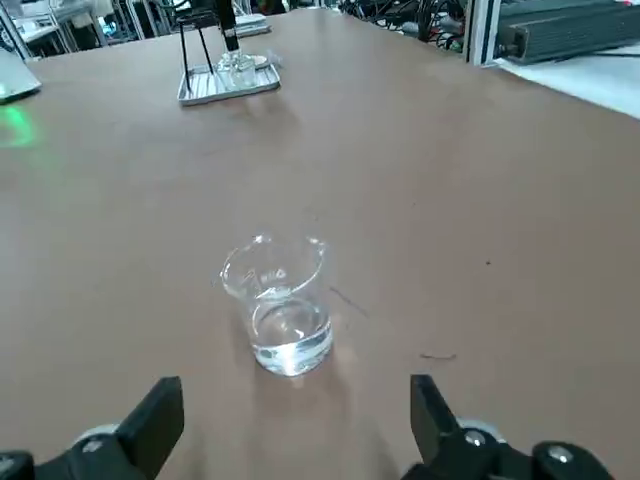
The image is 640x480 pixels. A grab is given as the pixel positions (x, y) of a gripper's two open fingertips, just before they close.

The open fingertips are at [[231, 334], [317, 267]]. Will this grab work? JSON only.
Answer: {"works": true}

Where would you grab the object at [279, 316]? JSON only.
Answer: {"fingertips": [[237, 378], [347, 306]]}

